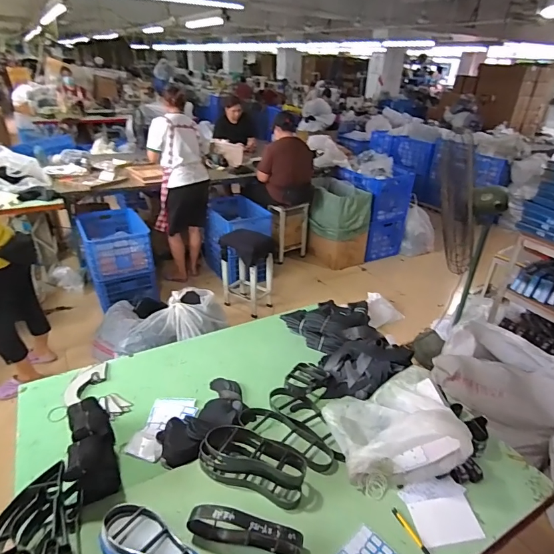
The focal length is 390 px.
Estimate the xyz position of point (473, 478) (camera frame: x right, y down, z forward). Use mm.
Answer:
(506, 520, 935)

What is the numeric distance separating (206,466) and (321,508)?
300 millimetres

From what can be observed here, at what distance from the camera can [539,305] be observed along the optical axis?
1739 millimetres

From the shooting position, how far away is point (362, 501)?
2.946 ft

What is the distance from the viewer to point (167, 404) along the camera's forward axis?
1.15m

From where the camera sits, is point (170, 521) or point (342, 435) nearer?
point (170, 521)

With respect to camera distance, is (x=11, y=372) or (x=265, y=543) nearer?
(x=265, y=543)

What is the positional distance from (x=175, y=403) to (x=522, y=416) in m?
1.40

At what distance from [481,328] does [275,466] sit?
1.44 meters

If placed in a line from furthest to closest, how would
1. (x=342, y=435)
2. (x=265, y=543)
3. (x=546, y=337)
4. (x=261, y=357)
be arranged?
(x=546, y=337)
(x=261, y=357)
(x=342, y=435)
(x=265, y=543)

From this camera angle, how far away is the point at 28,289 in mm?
2053

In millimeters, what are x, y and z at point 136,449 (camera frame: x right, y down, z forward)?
(-369, 463, 1022)

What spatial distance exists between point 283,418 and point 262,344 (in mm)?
381

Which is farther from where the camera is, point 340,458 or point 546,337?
point 546,337

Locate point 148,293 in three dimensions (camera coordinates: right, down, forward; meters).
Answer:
(-0.915, 0.135, 2.842)

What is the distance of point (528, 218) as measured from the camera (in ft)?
5.72

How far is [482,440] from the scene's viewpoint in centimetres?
100.8

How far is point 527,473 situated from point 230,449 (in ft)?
2.57

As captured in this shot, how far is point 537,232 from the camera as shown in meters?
1.69

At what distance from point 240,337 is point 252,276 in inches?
48.79

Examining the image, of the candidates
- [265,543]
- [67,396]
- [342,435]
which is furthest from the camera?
[67,396]

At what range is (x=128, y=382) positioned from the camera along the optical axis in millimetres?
1241

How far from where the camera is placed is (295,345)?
1.43 meters
